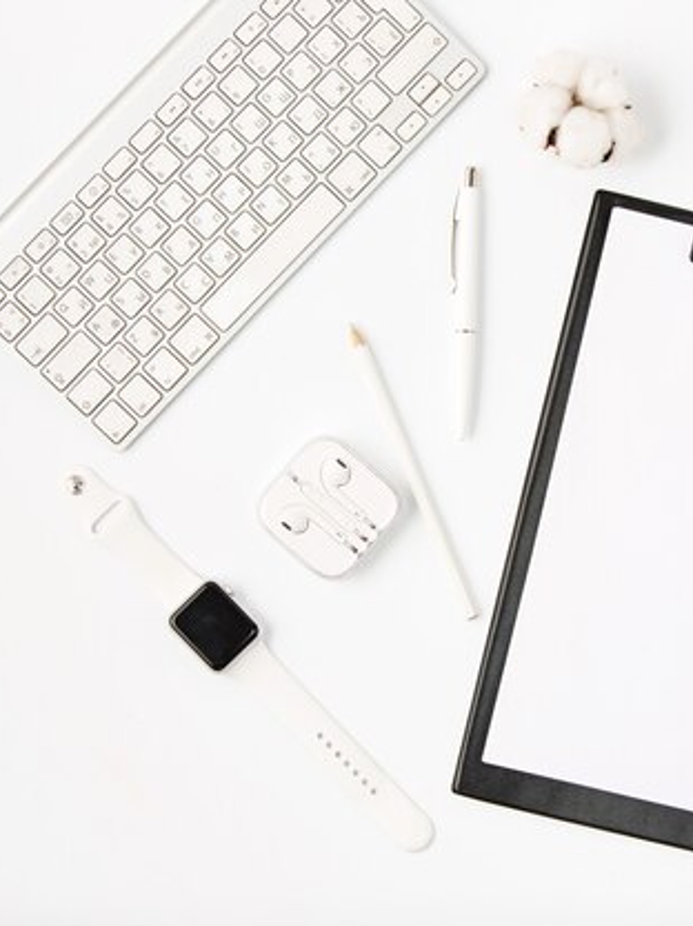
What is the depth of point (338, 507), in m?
0.70
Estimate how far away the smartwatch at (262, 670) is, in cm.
71.5
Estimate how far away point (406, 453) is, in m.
0.71
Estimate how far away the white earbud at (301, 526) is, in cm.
70.7
